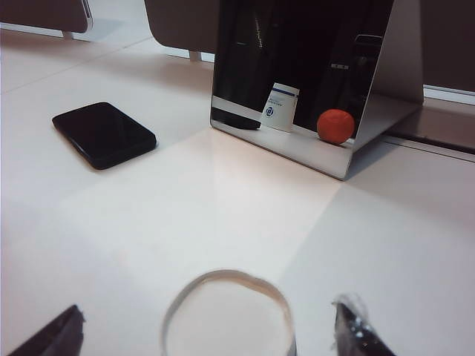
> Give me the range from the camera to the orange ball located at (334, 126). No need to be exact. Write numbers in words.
Thirteen inches
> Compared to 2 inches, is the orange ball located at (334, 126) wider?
No
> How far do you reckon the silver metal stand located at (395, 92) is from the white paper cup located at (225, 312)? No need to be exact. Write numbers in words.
Sixteen inches
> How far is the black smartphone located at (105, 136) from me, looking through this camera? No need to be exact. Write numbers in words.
Sixteen inches
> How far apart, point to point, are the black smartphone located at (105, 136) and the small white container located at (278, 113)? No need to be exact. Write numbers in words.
Eight inches
